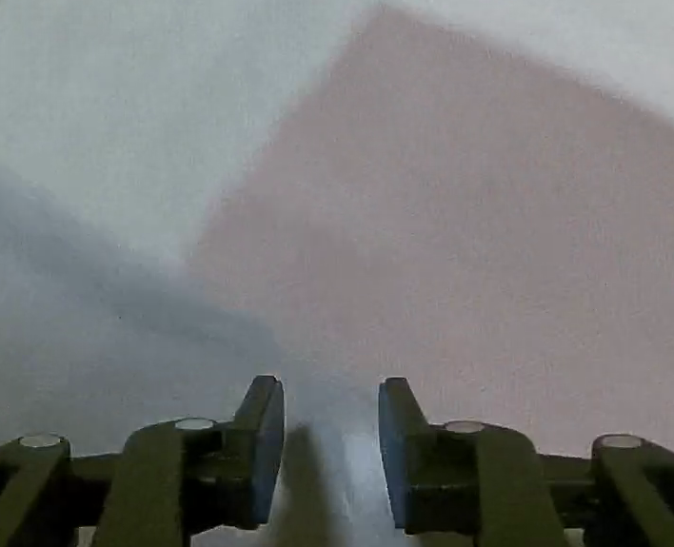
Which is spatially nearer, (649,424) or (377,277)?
(649,424)

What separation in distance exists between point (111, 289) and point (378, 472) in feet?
0.323

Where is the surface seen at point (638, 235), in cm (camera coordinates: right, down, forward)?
(8.5, -1.0, 18.6)

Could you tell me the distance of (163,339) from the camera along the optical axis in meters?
0.200

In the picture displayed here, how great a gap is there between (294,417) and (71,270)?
0.291 ft

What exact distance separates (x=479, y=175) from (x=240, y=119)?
80mm

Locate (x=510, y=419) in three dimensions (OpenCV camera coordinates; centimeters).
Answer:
(4.5, 3.8, 17.6)

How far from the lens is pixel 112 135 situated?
0.234 metres

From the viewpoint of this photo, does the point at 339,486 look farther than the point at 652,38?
No

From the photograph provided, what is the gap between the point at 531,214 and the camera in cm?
19.5

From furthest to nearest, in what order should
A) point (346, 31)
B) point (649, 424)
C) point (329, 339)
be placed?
1. point (346, 31)
2. point (329, 339)
3. point (649, 424)

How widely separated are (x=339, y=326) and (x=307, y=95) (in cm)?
7.9

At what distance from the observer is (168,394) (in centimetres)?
19.3

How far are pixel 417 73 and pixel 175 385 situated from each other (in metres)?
0.122

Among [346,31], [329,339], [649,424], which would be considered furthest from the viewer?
[346,31]

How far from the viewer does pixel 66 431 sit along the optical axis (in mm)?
195

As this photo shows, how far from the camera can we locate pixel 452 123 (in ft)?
0.688

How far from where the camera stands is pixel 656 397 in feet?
0.557

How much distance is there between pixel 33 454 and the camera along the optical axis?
8.6 cm

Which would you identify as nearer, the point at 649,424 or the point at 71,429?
the point at 649,424

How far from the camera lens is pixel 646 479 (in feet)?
0.262

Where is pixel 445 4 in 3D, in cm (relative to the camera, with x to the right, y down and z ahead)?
(3.7, -9.1, 22.6)
